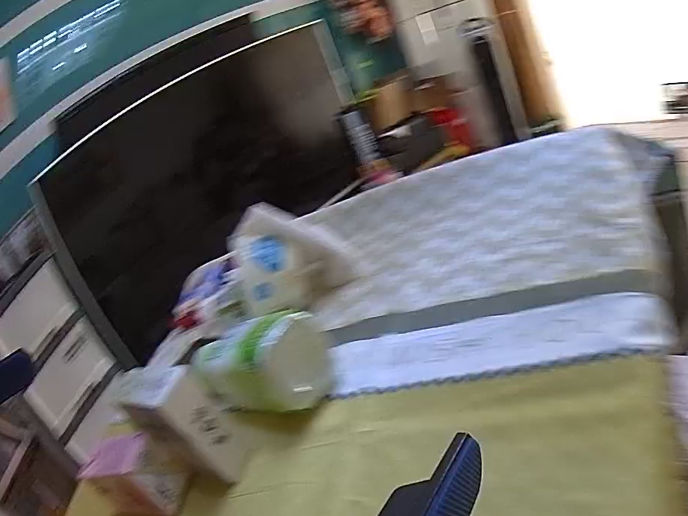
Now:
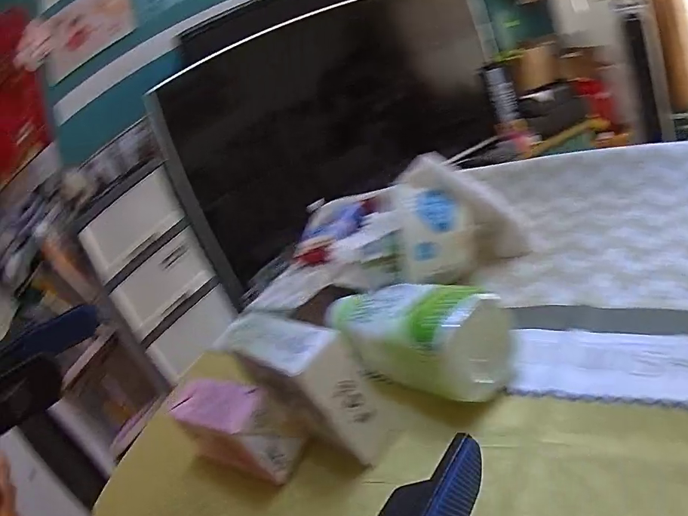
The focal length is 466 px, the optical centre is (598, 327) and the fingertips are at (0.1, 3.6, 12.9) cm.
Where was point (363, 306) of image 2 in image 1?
[214, 347]
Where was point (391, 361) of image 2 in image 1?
[238, 390]
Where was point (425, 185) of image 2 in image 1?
[259, 232]
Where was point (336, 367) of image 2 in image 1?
[191, 398]
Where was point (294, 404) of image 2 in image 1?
[169, 440]
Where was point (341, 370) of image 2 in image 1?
[196, 401]
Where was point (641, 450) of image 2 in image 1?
[434, 423]
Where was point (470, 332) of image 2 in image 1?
[285, 348]
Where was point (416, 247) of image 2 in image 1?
[254, 289]
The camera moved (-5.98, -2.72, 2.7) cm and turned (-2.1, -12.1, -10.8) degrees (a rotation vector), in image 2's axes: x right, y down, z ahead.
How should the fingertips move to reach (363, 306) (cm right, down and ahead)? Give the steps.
Same point in image 1: (214, 347)
Lens distortion: too large to triangulate
Depth by eye: about 25.3 cm
Right of the camera: about -14.0 cm
Down from the camera: about -1.3 cm
From the fingertips = (right, down, depth) - fingertips = (-14.0, -1.3, 25.3) - (0.1, 3.6, 12.9) = (-14.1, -4.9, 12.4) cm
Between the fingers? no
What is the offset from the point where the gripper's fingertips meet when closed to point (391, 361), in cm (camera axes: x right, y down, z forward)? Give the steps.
Same point in image 1: (238, 390)
Lens distortion: too large to triangulate
Depth by eye: about 23.8 cm
Right of the camera: about -11.3 cm
Down from the camera: about 1.9 cm
From the fingertips = (right, down, depth) - fingertips = (-11.3, 1.9, 23.8) - (0.1, 3.6, 12.9) = (-11.4, -1.7, 10.9) cm
Between the fingers? no
